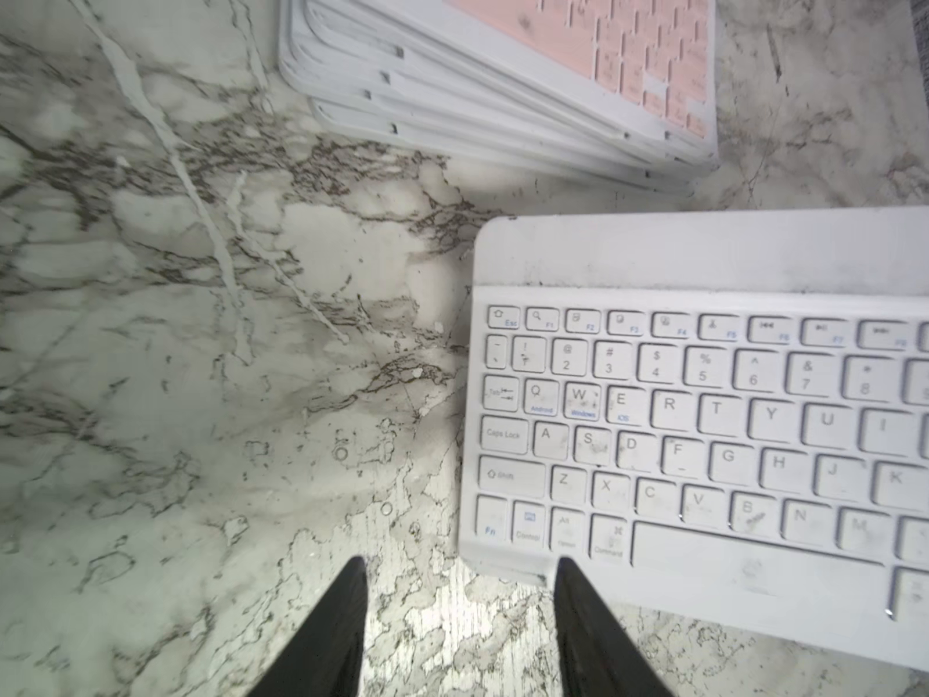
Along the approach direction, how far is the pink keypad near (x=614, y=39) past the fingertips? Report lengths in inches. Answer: around 7.2 in
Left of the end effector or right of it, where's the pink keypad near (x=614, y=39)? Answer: right
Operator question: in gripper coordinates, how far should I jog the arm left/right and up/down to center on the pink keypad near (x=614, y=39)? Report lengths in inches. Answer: right by 3.2 in, up by 5.2 in
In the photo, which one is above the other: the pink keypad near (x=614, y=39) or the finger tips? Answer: the pink keypad near (x=614, y=39)
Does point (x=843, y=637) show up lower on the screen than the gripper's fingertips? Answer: yes
